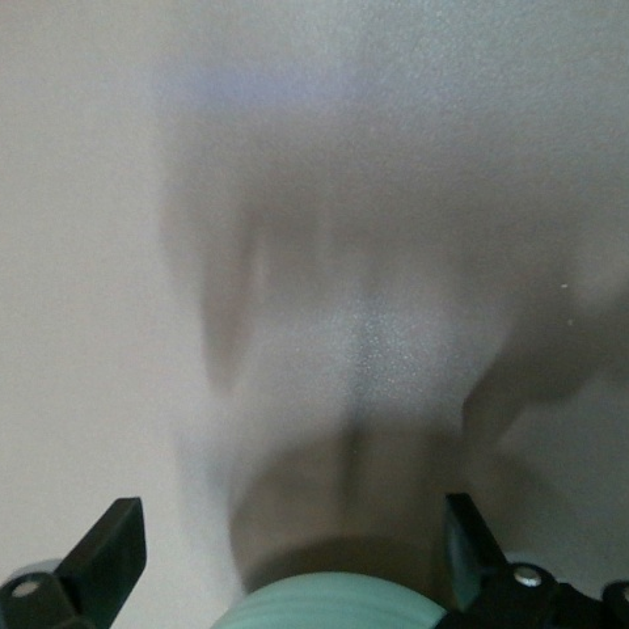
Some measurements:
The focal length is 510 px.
Tell me how far the end effector's fingertips are from the smooth green bowl near (324, 599). [centimeters] Round it.

3 cm.

